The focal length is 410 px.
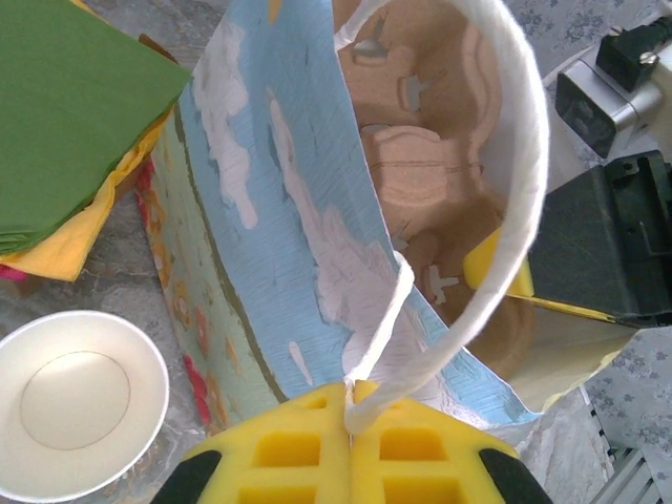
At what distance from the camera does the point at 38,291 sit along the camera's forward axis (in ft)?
0.96

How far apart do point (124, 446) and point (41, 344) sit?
0.07m

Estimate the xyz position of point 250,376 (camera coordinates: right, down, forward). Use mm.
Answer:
(-49, 67, 222)

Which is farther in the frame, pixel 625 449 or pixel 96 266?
pixel 625 449

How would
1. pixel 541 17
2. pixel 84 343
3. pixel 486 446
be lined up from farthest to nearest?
pixel 541 17, pixel 84 343, pixel 486 446

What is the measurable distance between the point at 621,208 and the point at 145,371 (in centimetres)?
26.7

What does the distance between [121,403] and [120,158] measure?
0.17 m

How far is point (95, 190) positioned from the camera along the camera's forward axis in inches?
10.84

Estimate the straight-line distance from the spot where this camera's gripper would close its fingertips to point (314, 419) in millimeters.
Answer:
21

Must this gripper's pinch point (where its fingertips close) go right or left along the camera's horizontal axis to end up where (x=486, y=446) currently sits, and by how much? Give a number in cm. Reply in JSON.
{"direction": "right", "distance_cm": 2.1}

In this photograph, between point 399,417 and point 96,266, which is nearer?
point 399,417

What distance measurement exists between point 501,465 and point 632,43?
0.622 ft

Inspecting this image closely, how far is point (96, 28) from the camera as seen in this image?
1.029 feet

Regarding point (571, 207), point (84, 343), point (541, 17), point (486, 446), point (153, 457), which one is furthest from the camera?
point (541, 17)

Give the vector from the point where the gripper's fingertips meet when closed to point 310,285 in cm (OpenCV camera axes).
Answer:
(-1.4, -2.2, 7.5)

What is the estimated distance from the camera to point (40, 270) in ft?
0.79

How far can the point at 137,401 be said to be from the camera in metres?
0.27

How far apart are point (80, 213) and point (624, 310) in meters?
0.29

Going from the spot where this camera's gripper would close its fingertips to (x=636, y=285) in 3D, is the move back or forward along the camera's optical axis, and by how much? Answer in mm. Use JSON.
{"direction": "forward", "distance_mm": 61}

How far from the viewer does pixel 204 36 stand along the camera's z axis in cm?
43.2

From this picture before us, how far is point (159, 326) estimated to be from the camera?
1.076 ft

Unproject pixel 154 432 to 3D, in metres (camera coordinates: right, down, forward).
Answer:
(-0.098, 0.094, 0.215)

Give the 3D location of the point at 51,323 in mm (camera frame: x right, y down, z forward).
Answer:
(-150, 37, 212)

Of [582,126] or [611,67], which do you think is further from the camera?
[582,126]

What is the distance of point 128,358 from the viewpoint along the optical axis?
0.27 metres

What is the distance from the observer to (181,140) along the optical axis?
9.69 inches

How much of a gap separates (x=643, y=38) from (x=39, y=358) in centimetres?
35.8
